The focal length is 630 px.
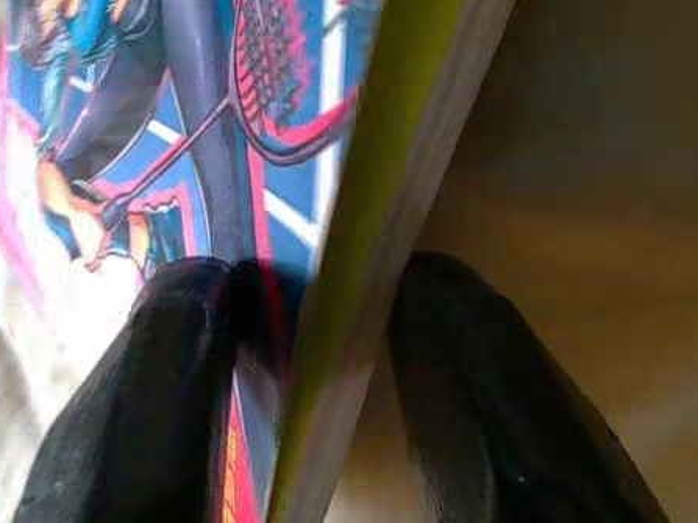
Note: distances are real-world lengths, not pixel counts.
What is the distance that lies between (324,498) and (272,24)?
0.257 ft

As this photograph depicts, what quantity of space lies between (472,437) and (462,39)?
0.145 feet

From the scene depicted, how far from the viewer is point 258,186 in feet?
0.306

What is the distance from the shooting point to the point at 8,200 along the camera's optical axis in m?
0.237

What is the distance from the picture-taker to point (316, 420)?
0.093 meters

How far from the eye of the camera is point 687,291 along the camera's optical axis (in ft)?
0.339

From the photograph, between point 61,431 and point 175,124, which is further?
point 175,124

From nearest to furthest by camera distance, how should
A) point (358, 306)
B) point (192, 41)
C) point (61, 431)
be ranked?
point (61, 431)
point (358, 306)
point (192, 41)

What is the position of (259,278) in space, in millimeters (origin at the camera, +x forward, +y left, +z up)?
(92, 14, -2)

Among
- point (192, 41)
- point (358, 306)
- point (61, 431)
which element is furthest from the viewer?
point (192, 41)

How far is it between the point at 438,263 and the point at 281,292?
2.2 cm

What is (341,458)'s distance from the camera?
10.4 cm

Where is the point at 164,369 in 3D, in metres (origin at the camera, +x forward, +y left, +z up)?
(0.065, 0.020, -0.011)

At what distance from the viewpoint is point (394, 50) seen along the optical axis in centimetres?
7.0

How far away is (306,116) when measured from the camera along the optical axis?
0.080 metres

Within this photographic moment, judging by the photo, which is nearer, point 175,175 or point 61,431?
point 61,431

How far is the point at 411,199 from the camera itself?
0.260 feet

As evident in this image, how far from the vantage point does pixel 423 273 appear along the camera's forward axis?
8.3 centimetres

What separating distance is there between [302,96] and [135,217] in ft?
0.259

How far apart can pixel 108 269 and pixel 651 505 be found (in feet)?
0.447

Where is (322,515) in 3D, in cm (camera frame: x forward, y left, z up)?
(11.1, 0.5, -4.6)

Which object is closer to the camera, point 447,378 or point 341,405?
point 447,378

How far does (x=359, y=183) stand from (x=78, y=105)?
12.2 centimetres
